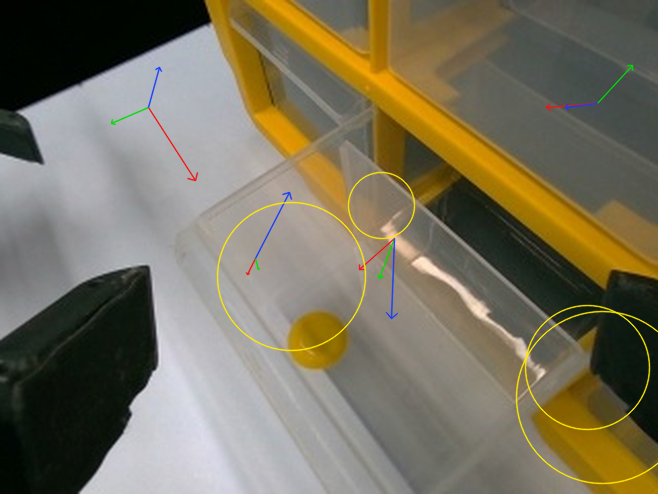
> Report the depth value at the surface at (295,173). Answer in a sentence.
Seen from the camera, the surface at (295,173) lies at a depth of 0.176 m.
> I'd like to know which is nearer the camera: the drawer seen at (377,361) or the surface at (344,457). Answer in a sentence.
The nearer to the camera, of the drawer seen at (377,361) and the surface at (344,457), is the surface at (344,457).
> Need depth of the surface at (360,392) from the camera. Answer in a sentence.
Measured from the camera, the surface at (360,392) is 0.225 m away.
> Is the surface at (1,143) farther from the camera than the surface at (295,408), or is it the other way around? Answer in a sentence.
Between the surface at (1,143) and the surface at (295,408), the one lying at greater depth is the surface at (1,143).
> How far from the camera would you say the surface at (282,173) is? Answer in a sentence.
The photo places the surface at (282,173) at a depth of 0.171 m.
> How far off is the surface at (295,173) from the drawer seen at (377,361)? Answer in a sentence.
The segment joining the drawer seen at (377,361) and the surface at (295,173) has a length of 0.111 m.
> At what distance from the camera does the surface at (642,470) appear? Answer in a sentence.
Seen from the camera, the surface at (642,470) lies at a depth of 0.174 m.
